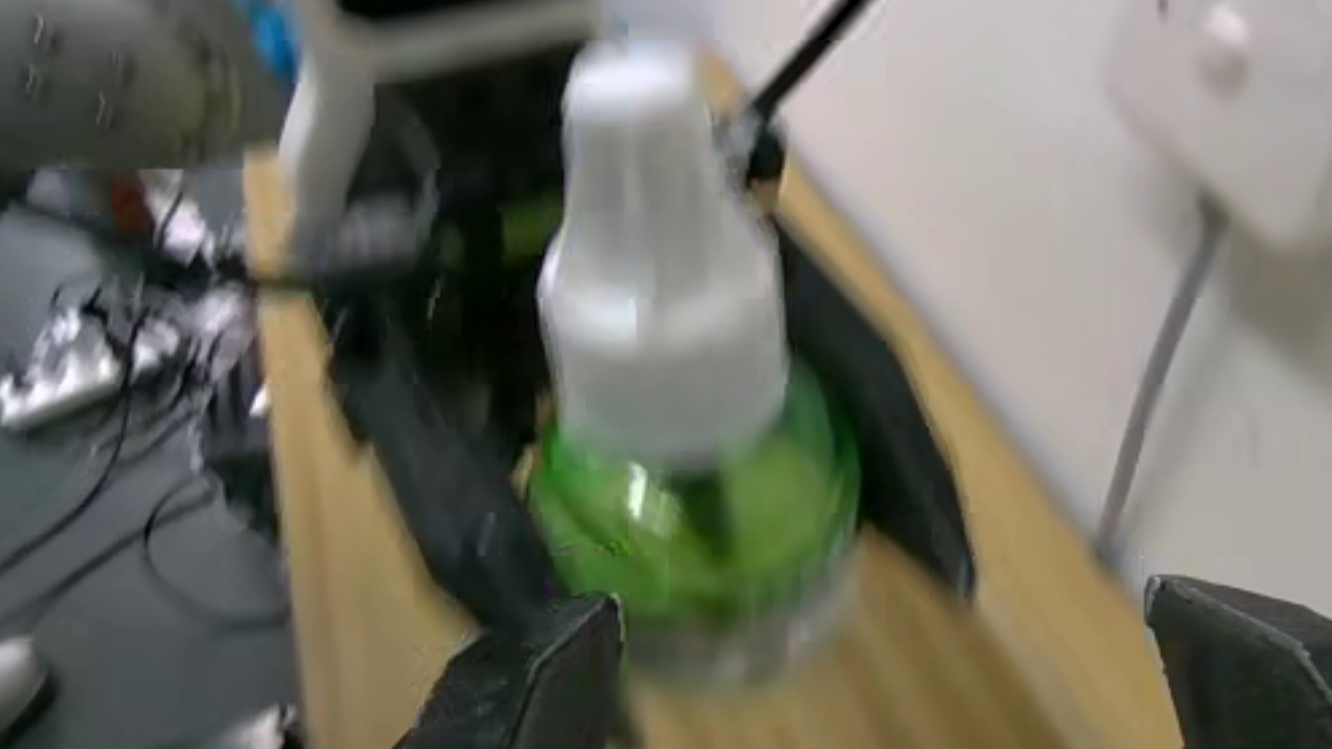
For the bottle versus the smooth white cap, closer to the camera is the smooth white cap.
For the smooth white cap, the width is 1 in.
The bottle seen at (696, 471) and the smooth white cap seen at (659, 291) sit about 1 in from each other.
